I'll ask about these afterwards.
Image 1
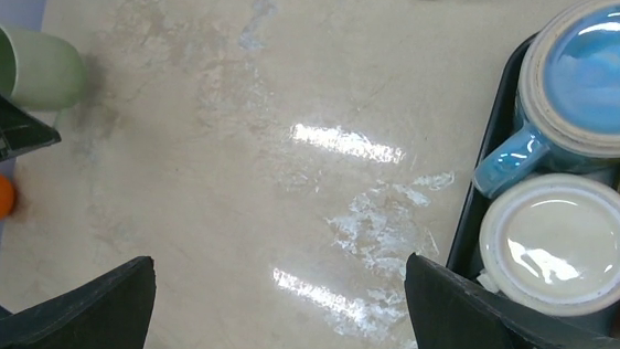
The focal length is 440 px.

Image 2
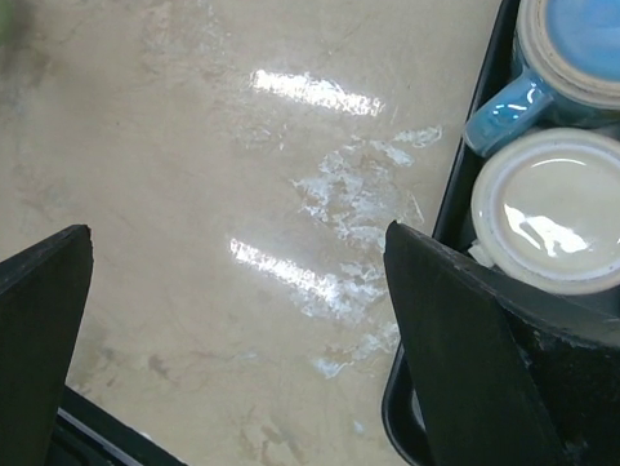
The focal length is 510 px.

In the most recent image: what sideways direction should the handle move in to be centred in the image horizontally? left
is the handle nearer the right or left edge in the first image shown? right
